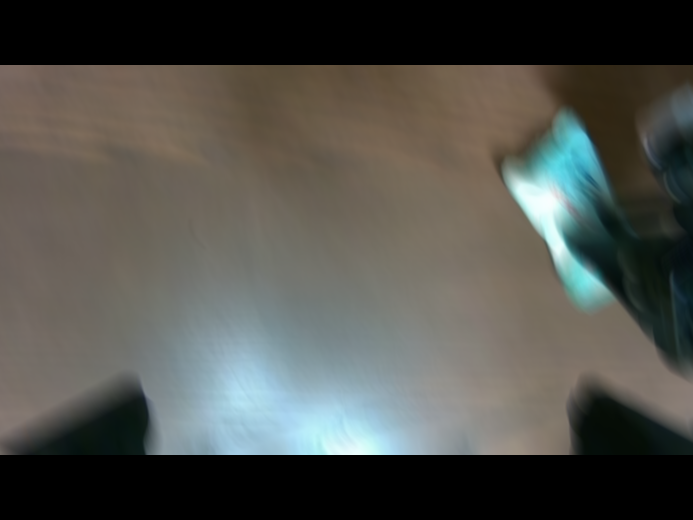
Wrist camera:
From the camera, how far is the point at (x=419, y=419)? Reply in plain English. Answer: From the viewpoint of this photo, the point at (x=419, y=419) is 330 mm away.
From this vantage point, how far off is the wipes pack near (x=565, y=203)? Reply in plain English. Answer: Looking through the camera, the wipes pack near (x=565, y=203) is about 304 mm away.
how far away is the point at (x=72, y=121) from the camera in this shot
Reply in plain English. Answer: From the viewpoint of this photo, the point at (x=72, y=121) is 289 mm away.
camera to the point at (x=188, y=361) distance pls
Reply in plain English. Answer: The distance between the lens and the point at (x=188, y=361) is 308 mm.
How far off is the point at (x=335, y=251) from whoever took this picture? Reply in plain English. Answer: The point at (x=335, y=251) sits 315 mm from the camera.
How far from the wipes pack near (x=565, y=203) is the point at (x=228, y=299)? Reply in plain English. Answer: Measured in 3D, the distance from the point at (x=228, y=299) to the wipes pack near (x=565, y=203) is 246 mm.
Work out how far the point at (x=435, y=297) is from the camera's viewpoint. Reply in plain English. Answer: Along the camera's viewing axis, the point at (x=435, y=297) is 326 mm out.
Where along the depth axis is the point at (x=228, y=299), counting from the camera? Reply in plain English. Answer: The camera sees the point at (x=228, y=299) at a depth of 308 mm.
